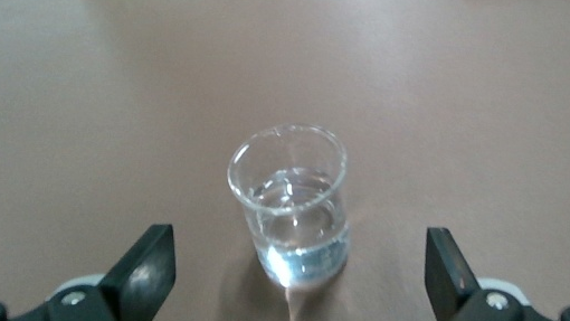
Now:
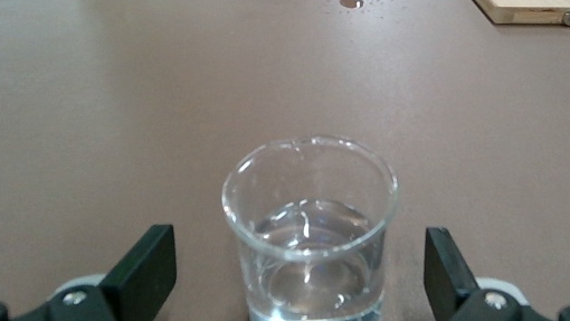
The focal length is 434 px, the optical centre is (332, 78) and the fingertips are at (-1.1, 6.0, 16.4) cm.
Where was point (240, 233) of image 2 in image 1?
[242, 199]
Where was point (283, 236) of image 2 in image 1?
[275, 195]
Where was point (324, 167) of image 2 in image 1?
[299, 145]
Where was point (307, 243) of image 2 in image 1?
[292, 198]
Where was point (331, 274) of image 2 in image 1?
[313, 218]
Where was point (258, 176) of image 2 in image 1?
[252, 156]
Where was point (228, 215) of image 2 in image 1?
[233, 186]
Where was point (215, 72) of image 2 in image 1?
[211, 57]
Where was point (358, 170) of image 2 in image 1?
[321, 145]
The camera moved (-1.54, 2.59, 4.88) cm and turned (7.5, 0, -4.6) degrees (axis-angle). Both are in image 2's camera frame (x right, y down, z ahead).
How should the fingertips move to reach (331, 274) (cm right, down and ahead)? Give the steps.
In image 1: (313, 218)
Lens distortion: small
Corrected for the turn = (313, 218) rotated by (-7.5, 0, 4.6) degrees = (298, 282)
Shift in x = 298 - 331 = -33 px
Pixels from centre = 298 - 332 = -34 px
Depth = (focal length × move right - pixels from centre × move ahead) / shift = (434 × (-1.54) - (-34) × 4.88) / (-33) = (-668.36 - (-165.92)) / (-33) = -502.44 / (-33) = 15.2 cm
Right of the camera = (x - centre x) × depth / focal length = (331 - 332) × 15.2 / 434 = 0.0 cm
Down from the camera = (y - centre y) × depth / focal length = (274 - 78) × 15.2 / 434 = 6.9 cm
From the fingertips = (right, down, depth) - fingertips = (0.0, 6.9, 15.2) - (-1.1, 6.0, 16.4) = (1.1, 0.9, -1.2) cm
Between the fingers? yes
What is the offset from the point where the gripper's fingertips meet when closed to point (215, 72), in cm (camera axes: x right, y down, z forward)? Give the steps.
In image 1: (211, 57)
Lens distortion: small
Corrected for the turn = (211, 57) rotated by (-7.5, 0, 4.6) degrees = (211, 104)
Shift in y = 104 - 72 = 32 px
Pixels from centre = 104 - 78 = 26 px
Depth = (focal length × move down - pixels from centre × move ahead) / shift = (434 × 2.59 - 26 × 4.88) / 32 = (1124.06 - 126.88) / 32 = 997.18 / 32 = 31.2 cm
Right of the camera = (x - centre x) × depth / focal length = (215 - 332) × 31.2 / 434 = -8.4 cm
Down from the camera = (y - centre y) × depth / focal length = (72 - 78) × 31.2 / 434 = -0.4 cm
From the fingertips = (right, down, depth) - fingertips = (-8.4, -0.4, 31.2) - (-1.1, 6.0, 16.4) = (-7.3, -6.4, 14.8) cm
Between the fingers? no
